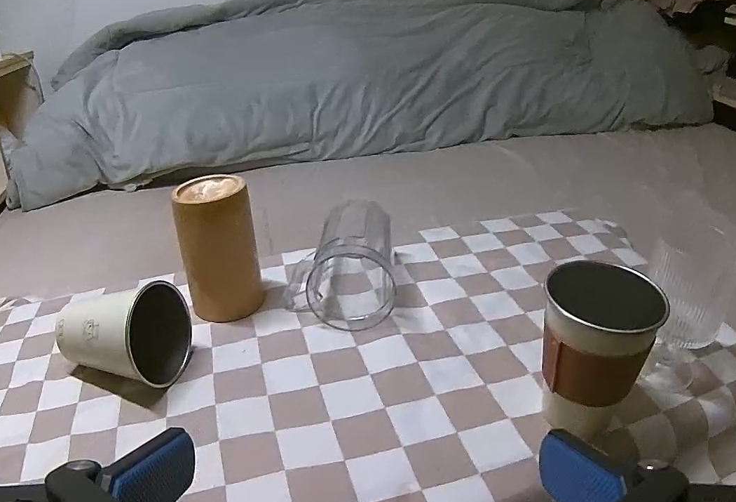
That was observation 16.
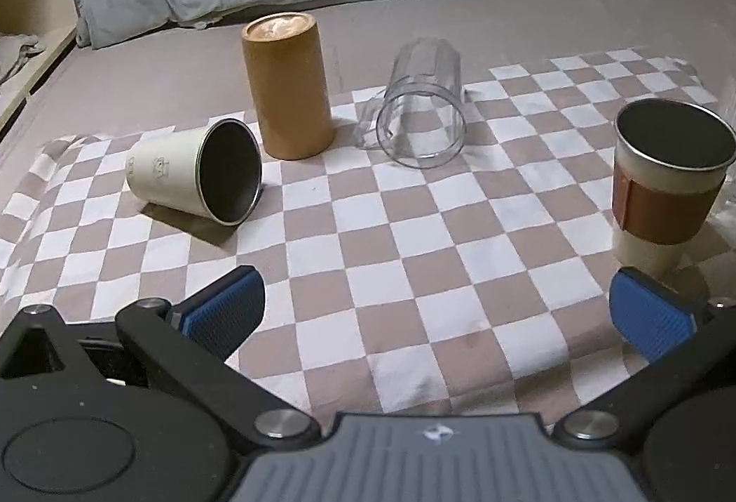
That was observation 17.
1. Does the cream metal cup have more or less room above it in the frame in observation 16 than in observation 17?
More
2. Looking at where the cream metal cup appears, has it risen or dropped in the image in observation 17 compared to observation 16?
Risen
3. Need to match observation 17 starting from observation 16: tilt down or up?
Down
